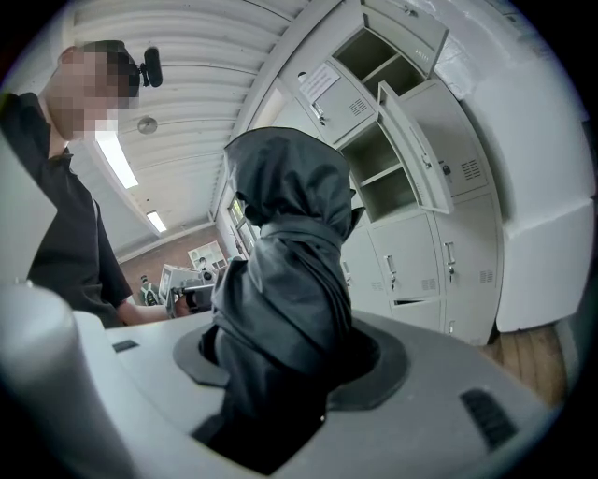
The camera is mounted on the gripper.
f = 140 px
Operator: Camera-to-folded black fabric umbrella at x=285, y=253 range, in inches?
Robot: 3.4
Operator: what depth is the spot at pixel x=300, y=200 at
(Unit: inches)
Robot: 3.8
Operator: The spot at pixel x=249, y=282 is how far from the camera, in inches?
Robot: 3.2
